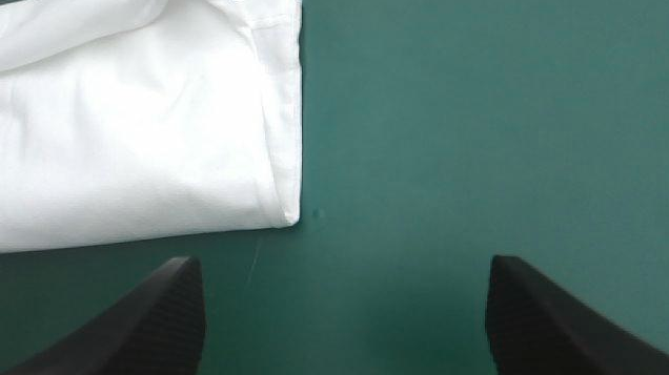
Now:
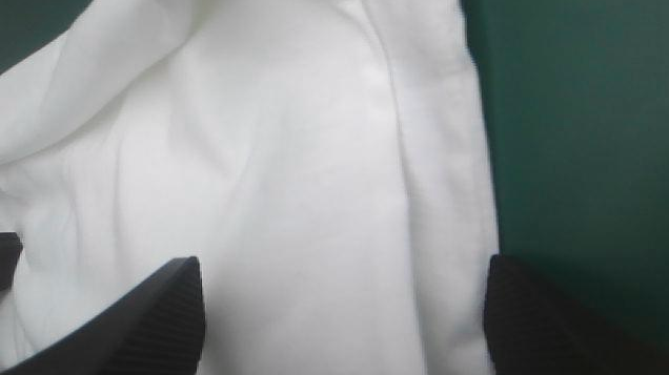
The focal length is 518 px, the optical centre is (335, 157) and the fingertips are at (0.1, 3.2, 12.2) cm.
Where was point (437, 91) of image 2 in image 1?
[282, 76]
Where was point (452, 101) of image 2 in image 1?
[288, 81]
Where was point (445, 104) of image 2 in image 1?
[285, 82]
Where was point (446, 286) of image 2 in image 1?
[277, 159]
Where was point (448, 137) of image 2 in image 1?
[284, 96]
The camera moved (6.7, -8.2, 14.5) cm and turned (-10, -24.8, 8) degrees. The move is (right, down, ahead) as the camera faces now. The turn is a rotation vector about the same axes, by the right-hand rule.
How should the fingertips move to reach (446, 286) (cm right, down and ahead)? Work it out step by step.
Same point in image 1: (277, 159)
Lens distortion: small
With the camera's turn undone = (277, 159) rotated by (10, 24.8, -8) degrees = (502, 57)
Shift in y = 57 − 286 = -229 px
Pixels from centre = 57 − 157 = -100 px
Depth = (focal length × move down − pixels from centre × move ahead) / shift = (518 × (-8.2) − (-100) × 14.5) / (-229) = (-4247.6 − (-1450)) / (-229) = -2797.6 / (-229) = 12.2 cm
Right of the camera = (x − centre x) × depth / focal length = (446 − 335) × 12.2 / 518 = 2.6 cm
Down from the camera = (y − centre y) × depth / focal length = (286 − 157) × 12.2 / 518 = 3.0 cm
From the fingertips = (right, down, depth) − fingertips = (2.6, 3.0, 12.2) − (0.1, 3.2, 12.2) = (2.5, -0.2, 0.0) cm
Would the fingertips close on that exact spot? maybe
